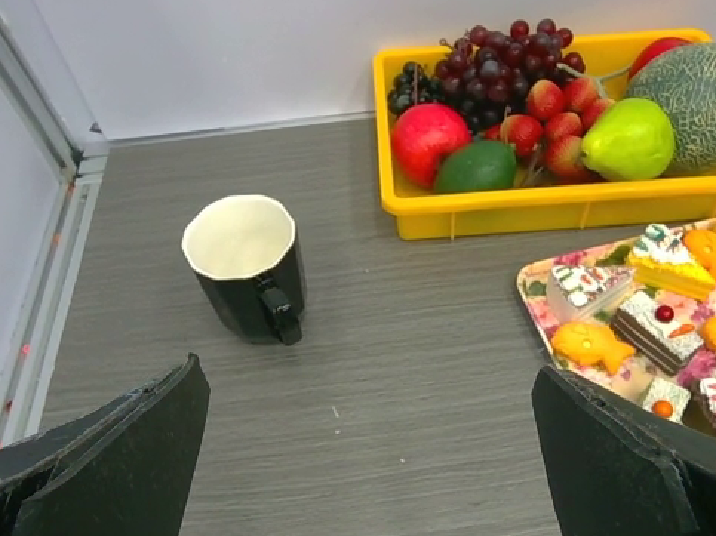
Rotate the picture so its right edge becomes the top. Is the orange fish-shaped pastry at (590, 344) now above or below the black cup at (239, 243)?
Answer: above
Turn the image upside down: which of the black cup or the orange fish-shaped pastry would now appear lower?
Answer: the black cup
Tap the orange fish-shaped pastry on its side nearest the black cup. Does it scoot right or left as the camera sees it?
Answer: right
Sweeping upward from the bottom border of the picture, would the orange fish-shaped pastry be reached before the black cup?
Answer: yes
